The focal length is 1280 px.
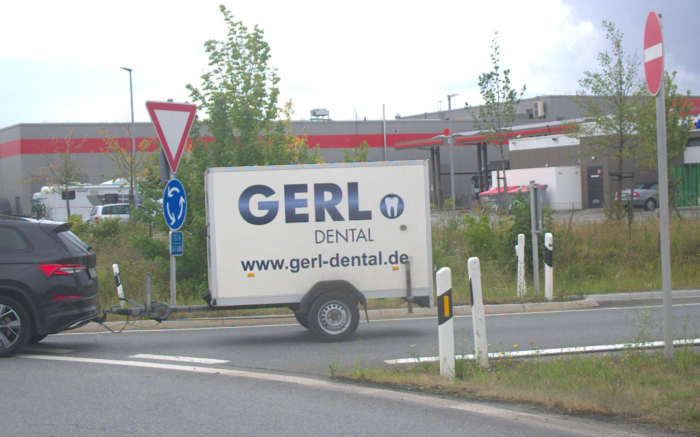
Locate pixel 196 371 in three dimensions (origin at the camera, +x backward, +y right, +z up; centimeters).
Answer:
(-1244, -150, -149)

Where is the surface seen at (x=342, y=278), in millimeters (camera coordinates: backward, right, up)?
(-14915, -83, -699)

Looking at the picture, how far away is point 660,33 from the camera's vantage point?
437 inches

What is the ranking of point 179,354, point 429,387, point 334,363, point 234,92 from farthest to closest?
point 234,92 → point 179,354 → point 334,363 → point 429,387

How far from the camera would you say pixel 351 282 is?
582 inches

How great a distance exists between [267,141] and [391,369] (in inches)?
771

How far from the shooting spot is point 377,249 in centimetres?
1497

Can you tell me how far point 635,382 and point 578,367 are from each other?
32.7 inches

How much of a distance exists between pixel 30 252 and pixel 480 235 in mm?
19200

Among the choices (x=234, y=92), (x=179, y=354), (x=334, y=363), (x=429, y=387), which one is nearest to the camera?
(x=429, y=387)

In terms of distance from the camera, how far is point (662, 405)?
9050 millimetres

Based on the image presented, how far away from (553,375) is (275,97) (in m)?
23.4

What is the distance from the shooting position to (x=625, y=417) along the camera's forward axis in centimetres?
901

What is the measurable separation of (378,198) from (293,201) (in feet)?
3.27

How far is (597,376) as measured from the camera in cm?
1069

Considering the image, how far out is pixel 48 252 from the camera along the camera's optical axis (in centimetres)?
1448

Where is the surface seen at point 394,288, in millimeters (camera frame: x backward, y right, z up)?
(-15002, 519, -823)

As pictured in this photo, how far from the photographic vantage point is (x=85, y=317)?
47.5 feet

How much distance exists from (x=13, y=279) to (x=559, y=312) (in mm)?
7567

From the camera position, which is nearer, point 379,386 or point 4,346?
point 379,386

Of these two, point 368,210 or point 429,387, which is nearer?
point 429,387

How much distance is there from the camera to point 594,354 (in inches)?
446

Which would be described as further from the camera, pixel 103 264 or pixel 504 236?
pixel 504 236
